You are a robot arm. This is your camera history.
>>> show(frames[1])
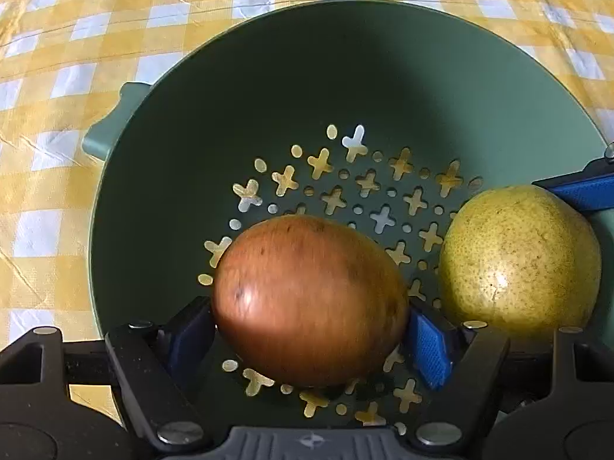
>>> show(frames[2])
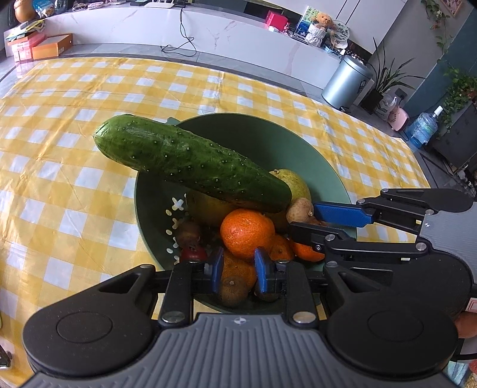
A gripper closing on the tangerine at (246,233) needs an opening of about 4.6 centimeters.
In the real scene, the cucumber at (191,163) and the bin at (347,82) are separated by 161.8 centimeters, point to point.
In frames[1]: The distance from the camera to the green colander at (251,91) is 18.9 centimeters.
